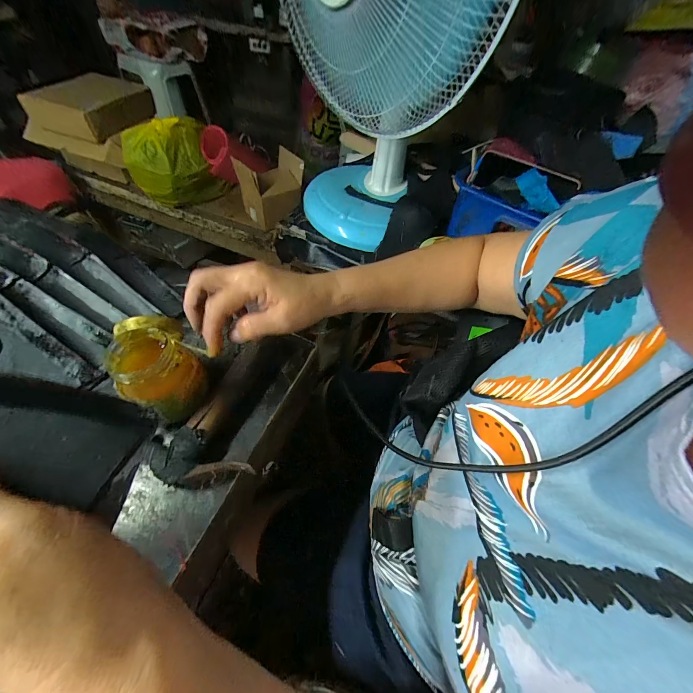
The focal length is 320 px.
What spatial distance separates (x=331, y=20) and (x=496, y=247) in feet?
1.328

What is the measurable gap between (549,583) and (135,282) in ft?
1.595

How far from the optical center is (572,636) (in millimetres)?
147

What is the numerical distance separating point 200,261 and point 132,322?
3.476 ft

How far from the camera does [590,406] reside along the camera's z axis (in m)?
0.188

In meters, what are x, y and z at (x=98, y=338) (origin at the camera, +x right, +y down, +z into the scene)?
(-0.273, -0.009, 0.347)

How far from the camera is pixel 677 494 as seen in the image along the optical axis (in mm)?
116

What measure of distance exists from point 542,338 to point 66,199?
1504 millimetres

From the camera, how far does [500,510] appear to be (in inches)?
8.71

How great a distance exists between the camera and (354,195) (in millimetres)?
662

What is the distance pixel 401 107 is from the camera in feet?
1.468

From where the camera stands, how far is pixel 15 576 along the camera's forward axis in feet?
0.342

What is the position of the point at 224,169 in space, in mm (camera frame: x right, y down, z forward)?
(-359, -520, 925)

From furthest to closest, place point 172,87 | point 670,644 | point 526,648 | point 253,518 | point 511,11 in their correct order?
point 172,87 > point 253,518 > point 511,11 > point 526,648 > point 670,644

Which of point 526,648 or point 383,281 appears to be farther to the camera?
point 383,281

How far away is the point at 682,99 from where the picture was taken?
1.738 feet

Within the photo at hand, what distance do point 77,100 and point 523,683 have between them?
1379mm

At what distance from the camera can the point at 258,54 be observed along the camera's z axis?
5.818 feet

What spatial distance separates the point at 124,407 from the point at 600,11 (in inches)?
47.53

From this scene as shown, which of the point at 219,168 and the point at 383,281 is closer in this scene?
the point at 383,281

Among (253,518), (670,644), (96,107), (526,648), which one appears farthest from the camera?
(96,107)

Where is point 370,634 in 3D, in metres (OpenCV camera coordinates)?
(0.027, 0.321, 0.352)

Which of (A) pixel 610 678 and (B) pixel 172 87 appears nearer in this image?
(A) pixel 610 678
